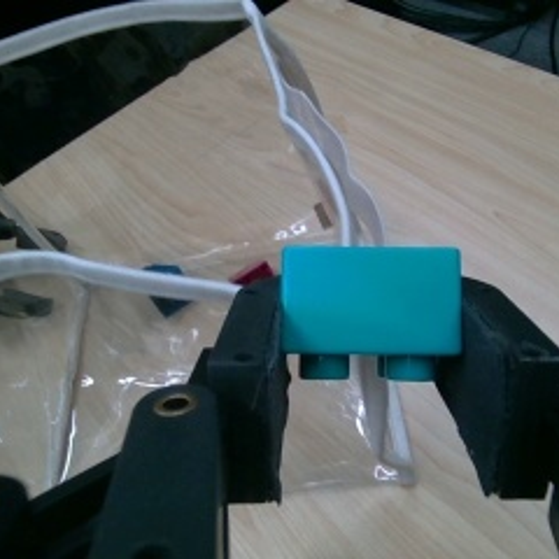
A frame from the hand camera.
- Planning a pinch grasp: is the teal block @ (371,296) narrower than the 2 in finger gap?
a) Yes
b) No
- a
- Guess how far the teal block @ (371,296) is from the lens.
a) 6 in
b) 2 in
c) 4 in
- c
